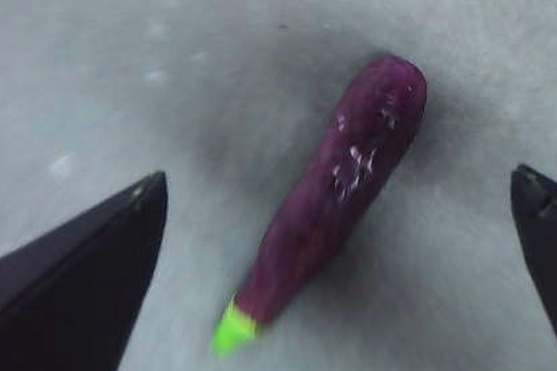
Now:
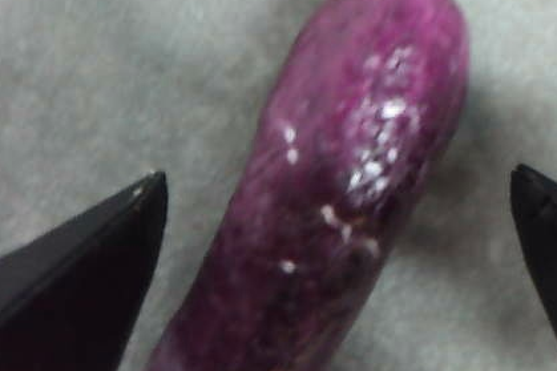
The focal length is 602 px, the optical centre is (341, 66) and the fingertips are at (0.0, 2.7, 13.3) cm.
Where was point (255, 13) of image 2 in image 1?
[340, 71]
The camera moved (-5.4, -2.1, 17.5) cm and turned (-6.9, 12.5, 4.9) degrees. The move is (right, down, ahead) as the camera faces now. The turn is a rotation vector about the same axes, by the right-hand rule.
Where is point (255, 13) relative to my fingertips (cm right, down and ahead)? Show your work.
Match in image 1: (340, 71)
Lens distortion: small
Corrected for the turn = (340, 71) rotated by (6.9, -12.5, -4.9) degrees = (203, 3)
Disparity in x = 203 - 255 = -52 px
Pixels from centre = 203 - 341 = -138 px
Depth = (focal length × move right - pixels from centre × move ahead) / disparity = (602 × (-5.4) - (-138) × 17.5) / (-52) = (-3250.8 - (-2415)) / (-52) = -835.8 / (-52) = 16.1 cm
Right of the camera = (x - centre x) × depth / focal length = (255 - 341) × 16.1 / 602 = -2.3 cm
Down from the camera = (y - centre y) × depth / focal length = (13 - 66) × 16.1 / 602 = -1.4 cm
Offset = (right, down, depth) - fingertips = (-2.3, -1.4, 16.1) - (0.0, 2.7, 13.3) = (-2.3, -4.1, 2.8) cm
Between the fingers? no
